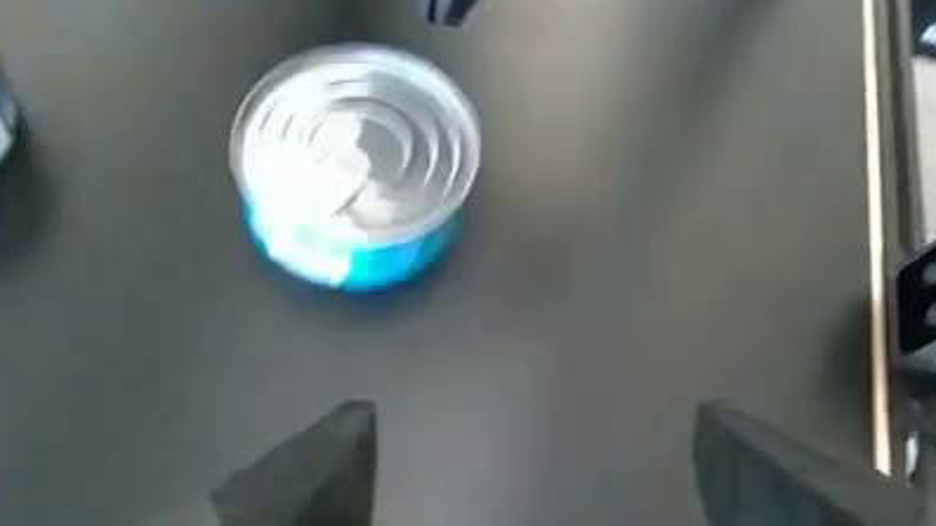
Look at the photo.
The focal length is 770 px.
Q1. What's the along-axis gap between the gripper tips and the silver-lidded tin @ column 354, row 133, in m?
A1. Approx. 0.173 m.

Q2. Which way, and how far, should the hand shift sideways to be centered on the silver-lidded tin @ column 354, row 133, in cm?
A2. Roughly 5.0 cm to the left.

